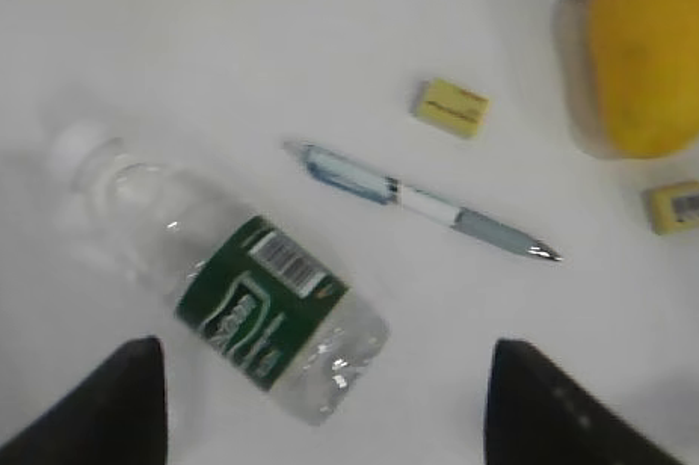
Moving straight along its axis, the tool tip reaches the level of the smooth yellow-orange mango after 26 cm.
Only counting the approach direction, the bottle is forward of the fingertip plane by 18 cm.
Centering the tool tip on the smooth yellow-orange mango calls for a sideways translation of 16 cm to the right.
The arm's lateral step to align the jaws with the bottle is 4 cm to the left.
In the wrist camera frame, the gripper points at the smooth yellow-orange mango by going up.
